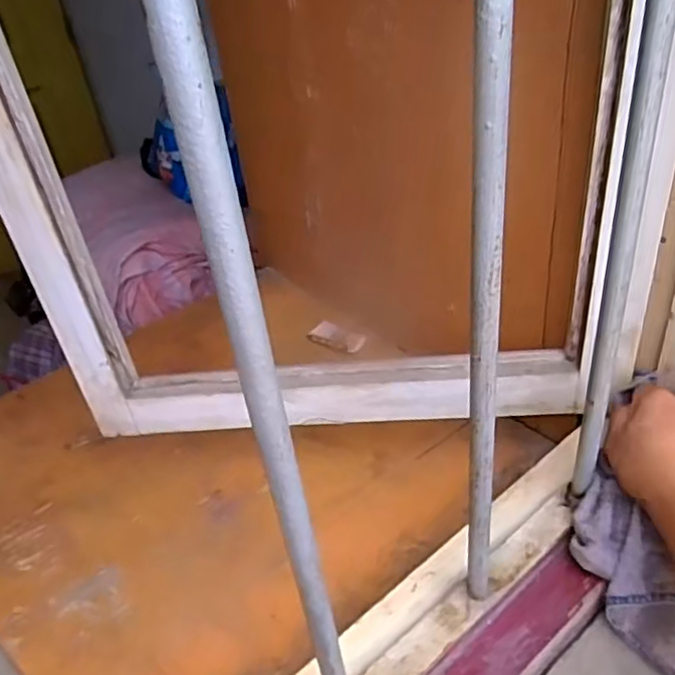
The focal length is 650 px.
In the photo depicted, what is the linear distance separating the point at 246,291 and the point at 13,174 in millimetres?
325

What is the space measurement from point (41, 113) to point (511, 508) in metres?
2.606

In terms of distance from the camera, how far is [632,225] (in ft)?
1.130

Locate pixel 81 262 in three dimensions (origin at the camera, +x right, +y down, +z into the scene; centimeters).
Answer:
(-19.2, -5.6, 48.9)

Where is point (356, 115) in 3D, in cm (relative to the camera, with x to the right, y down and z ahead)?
(1.8, -21.7, 63.5)

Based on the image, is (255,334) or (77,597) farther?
(77,597)

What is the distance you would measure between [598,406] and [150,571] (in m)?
0.387

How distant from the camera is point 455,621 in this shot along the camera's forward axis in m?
0.409

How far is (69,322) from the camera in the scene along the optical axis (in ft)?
1.669

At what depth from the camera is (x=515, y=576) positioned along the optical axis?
1.414 feet

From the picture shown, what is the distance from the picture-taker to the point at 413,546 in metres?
0.559

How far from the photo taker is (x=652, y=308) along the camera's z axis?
49.8 cm

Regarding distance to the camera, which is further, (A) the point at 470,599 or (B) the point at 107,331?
(B) the point at 107,331

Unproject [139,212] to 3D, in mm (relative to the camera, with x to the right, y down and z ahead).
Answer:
(-482, -304, 1581)

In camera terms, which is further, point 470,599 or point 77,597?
point 77,597

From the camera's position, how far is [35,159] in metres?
0.439

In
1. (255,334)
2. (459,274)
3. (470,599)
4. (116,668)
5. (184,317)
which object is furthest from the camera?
(184,317)

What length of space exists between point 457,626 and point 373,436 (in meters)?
0.242

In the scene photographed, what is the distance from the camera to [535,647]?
0.403 metres

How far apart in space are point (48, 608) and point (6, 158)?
1.188 feet

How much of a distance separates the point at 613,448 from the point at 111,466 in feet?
1.571

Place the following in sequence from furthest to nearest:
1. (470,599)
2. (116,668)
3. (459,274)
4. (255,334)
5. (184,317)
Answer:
(184,317) > (459,274) > (116,668) > (470,599) > (255,334)

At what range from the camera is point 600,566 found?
41.9 centimetres
